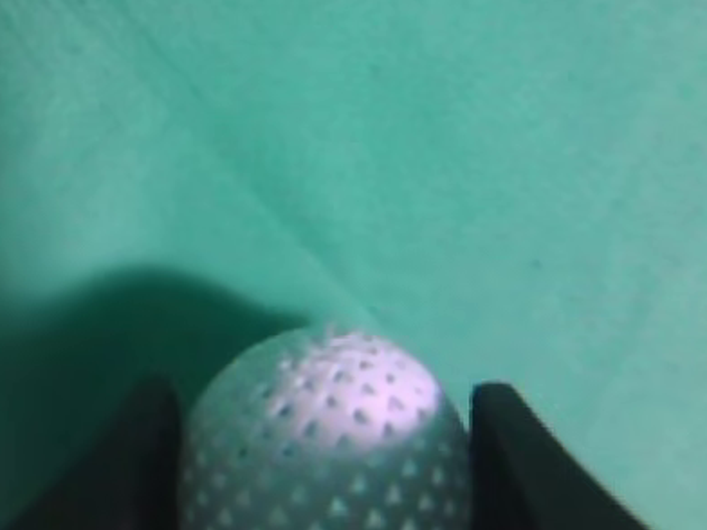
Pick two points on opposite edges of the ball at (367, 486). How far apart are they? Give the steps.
True size ≈ 3.4 cm
Edge pixels: (181, 486), (469, 486)
Apparent size = 469 − 181 = 288 px
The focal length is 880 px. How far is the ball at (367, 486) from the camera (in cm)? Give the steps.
Depth = focal length × true size / apparent size = 880 × 3.4 / 288 = 10.4 cm
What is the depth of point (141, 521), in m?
0.087
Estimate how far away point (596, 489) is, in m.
0.089
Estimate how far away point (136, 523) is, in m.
0.085
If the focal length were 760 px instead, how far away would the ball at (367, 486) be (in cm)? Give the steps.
Depth = focal length × true size / apparent size = 760 × 3.4 / 288 = 9.0 cm
